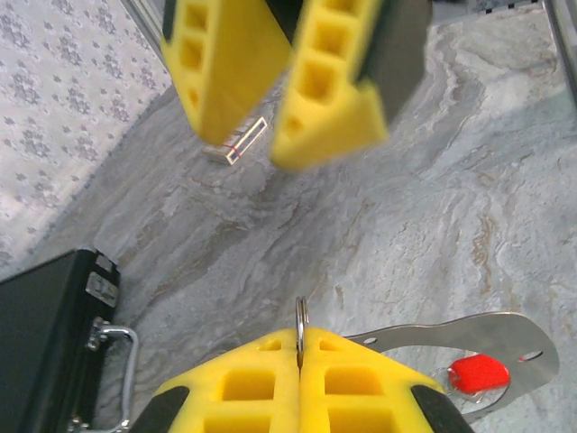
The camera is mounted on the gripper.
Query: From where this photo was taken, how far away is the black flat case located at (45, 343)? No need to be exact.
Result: The depth is 32 cm.
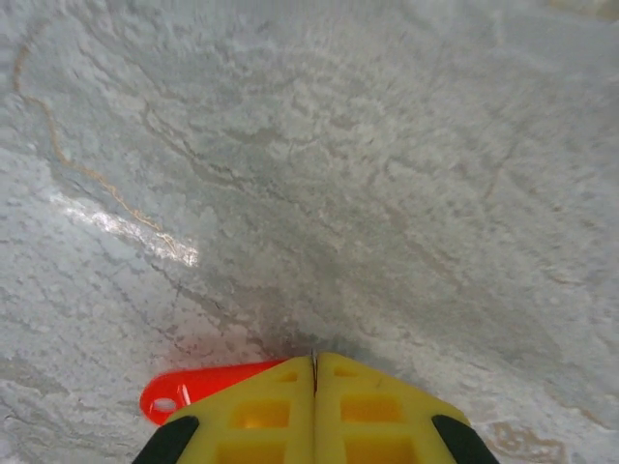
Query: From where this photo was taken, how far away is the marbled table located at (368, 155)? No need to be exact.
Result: The depth is 9 cm.
